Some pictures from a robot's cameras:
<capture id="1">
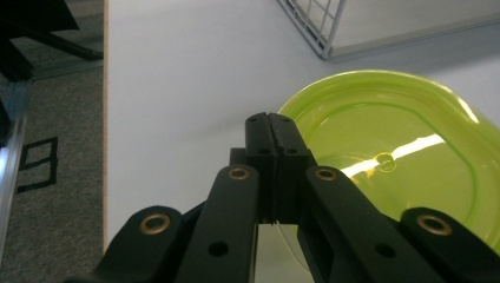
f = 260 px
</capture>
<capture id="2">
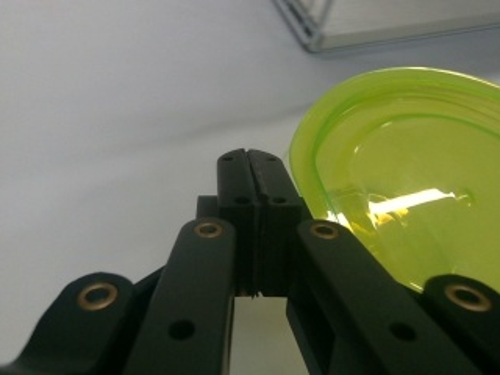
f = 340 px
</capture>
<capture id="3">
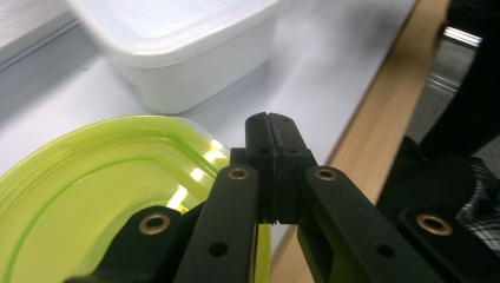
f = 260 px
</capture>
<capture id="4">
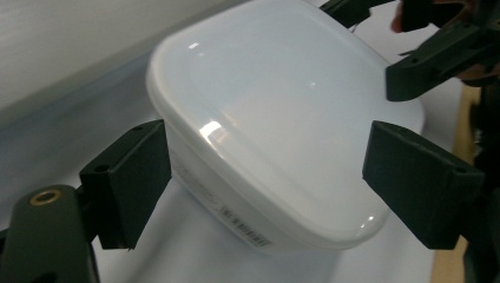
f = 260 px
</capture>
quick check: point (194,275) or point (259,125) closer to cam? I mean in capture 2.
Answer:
Point (194,275)
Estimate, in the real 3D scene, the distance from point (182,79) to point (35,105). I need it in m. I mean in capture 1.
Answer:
1.301 metres
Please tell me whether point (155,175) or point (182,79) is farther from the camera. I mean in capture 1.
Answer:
Point (182,79)
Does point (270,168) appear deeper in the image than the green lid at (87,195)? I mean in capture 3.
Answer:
No
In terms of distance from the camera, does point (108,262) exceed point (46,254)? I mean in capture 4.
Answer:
Yes
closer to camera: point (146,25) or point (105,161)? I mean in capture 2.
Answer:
Point (105,161)
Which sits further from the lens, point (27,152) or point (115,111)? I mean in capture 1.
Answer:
Point (27,152)
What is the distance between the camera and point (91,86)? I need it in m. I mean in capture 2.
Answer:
0.175 metres
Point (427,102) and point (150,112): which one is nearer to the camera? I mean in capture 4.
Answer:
Point (150,112)
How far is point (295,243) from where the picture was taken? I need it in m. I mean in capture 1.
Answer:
0.145 metres
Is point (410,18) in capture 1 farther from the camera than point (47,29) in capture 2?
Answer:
Yes
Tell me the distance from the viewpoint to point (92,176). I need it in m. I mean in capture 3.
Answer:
0.148 metres
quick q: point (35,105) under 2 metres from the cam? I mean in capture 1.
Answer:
Yes
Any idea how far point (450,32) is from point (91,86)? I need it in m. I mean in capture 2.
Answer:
0.243 metres
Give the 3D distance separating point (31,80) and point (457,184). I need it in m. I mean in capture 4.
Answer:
0.181 metres
